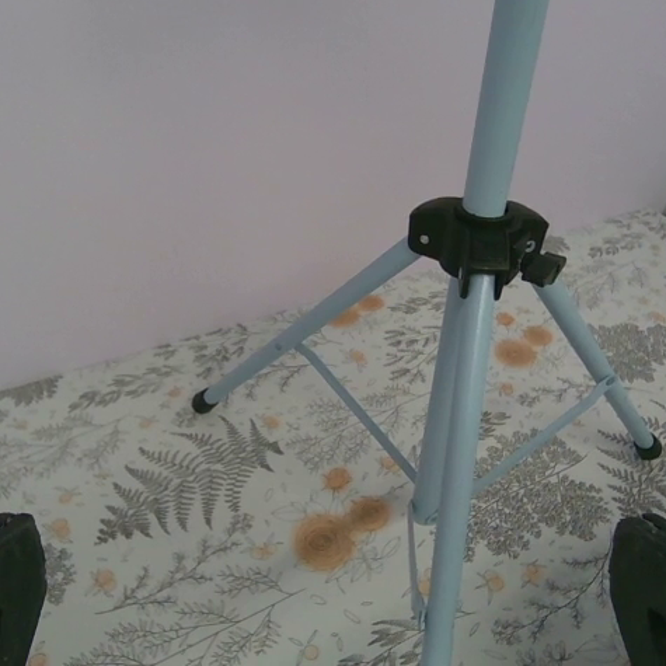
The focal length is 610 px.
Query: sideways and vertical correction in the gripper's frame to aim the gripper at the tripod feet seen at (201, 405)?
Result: Move 0.106 meters to the left and 0.210 meters down.
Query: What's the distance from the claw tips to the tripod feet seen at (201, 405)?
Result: 0.441 meters in a straight line.
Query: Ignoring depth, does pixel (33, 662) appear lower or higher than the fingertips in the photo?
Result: Pixel (33, 662) is lower in the photo.
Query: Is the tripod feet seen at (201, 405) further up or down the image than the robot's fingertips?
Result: In the image, the tripod feet seen at (201, 405) appears further up.
